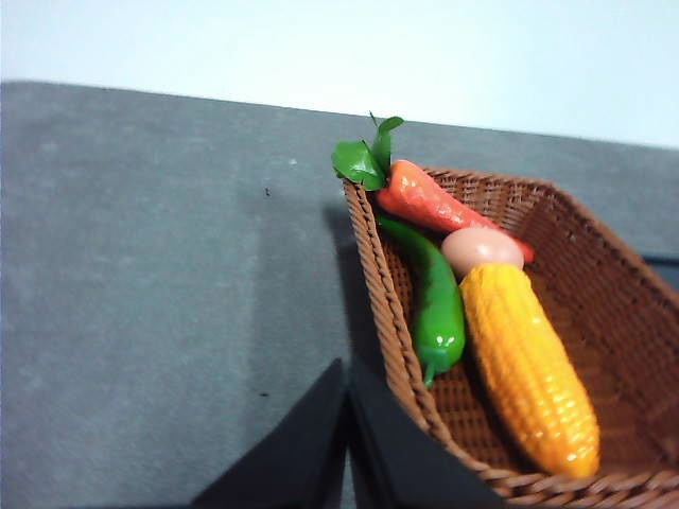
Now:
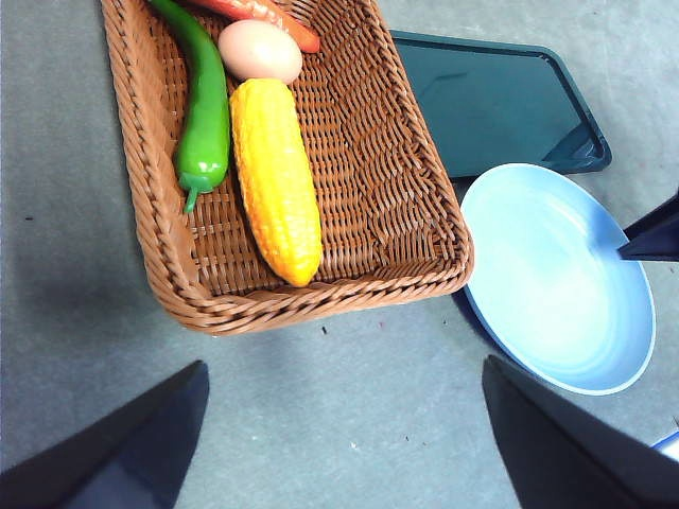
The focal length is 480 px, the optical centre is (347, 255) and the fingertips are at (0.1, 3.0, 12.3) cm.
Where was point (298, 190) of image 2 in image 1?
[556, 361]
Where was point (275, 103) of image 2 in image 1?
[512, 279]
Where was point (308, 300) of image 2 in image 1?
[611, 485]
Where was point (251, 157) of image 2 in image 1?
[494, 328]
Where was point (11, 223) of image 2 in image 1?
[248, 398]
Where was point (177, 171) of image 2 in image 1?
[414, 344]
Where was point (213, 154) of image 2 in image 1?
[450, 328]
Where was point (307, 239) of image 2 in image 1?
[579, 418]
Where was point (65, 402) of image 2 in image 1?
out of view
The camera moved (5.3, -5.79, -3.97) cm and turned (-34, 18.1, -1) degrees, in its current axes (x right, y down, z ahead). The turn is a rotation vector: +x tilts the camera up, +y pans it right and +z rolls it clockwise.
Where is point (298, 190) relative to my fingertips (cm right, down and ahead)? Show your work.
Same point in image 1: (556, 361)
Lens distortion: small
Without the rotation = (556, 361) rotated by (34, -18.1, 1) degrees = (395, 69)
Disparity in y = 69 - 190 = -121 px
Pixels from centre = 69 - 255 = -186 px
Depth = (focal length · move down - pixels from centre · move ahead) / disparity = (480 · (-5.79) - (-186) · (-3.97)) / (-121) = (-2779.2 - 738.42) / (-121) = -3517.62 / (-121) = 29.1 cm
Right of the camera = (x - centre x) · depth / focal length = (298 - 347) · 29.1 / 480 = -3.0 cm
Down from the camera = (y - centre y) · depth / focal length = (190 - 255) · 29.1 / 480 = -3.9 cm
Offset = (right, down, depth) - fingertips = (-3.0, -3.9, 29.1) - (0.1, 3.0, 12.3) = (-3.1, -6.9, 16.8) cm
Between the fingers? no
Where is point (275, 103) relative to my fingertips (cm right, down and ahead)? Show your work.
Same point in image 1: (512, 279)
Lens distortion: small
Without the rotation = (512, 279) rotated by (34, -18.1, 1) degrees = (365, -27)
Disparity in y = -27 - 103 = -130 px
Pixels from centre = -27 - 255 = -282 px
Depth = (focal length · move down - pixels from centre · move ahead) / disparity = (480 · (-5.79) - (-282) · (-3.97)) / (-130) = (-2779.2 - 1119.54) / (-130) = -3898.74 / (-130) = 30.0 cm
Right of the camera = (x - centre x) · depth / focal length = (275 - 347) · 30.0 / 480 = -4.5 cm
Down from the camera = (y - centre y) · depth / focal length = (103 - 255) · 30.0 / 480 = -9.5 cm
Offset = (right, down, depth) - fingertips = (-4.5, -9.5, 30.0) - (0.1, 3.0, 12.3) = (-4.6, -12.5, 17.7) cm
Between the fingers? no
